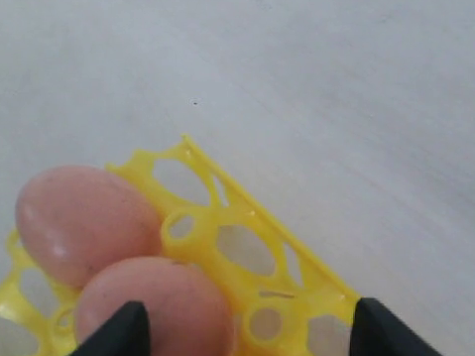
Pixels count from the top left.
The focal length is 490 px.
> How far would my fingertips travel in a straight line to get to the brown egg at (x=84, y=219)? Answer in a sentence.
The separation between the fingertips and the brown egg at (x=84, y=219) measures 7 cm.
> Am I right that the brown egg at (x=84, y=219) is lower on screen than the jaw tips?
No.
